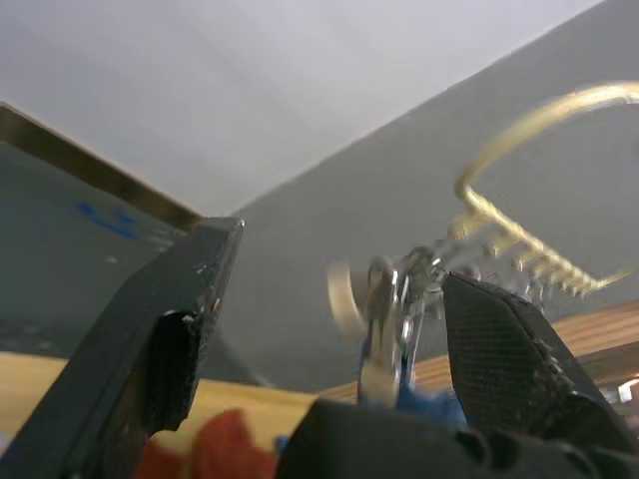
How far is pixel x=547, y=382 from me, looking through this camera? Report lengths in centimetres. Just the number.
6.5

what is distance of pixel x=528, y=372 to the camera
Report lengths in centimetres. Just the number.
7.0

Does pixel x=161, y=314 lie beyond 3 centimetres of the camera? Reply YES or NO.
YES

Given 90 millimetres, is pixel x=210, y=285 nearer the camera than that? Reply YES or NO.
YES

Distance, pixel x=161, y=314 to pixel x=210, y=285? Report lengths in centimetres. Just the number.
0.9

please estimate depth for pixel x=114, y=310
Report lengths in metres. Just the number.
0.063

